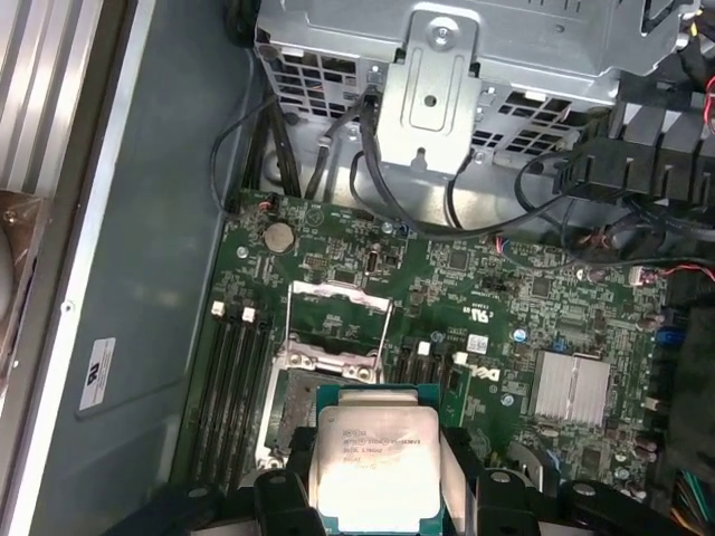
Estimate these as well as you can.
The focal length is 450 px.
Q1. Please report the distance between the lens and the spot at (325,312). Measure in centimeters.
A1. 30.1 cm.

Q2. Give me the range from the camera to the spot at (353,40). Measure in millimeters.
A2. 231 mm.

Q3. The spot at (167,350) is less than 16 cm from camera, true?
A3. No.

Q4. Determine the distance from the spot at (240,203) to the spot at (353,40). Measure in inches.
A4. 5.2 in.

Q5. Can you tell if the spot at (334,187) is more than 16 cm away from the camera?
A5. Yes.

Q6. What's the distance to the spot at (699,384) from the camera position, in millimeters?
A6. 257 mm.

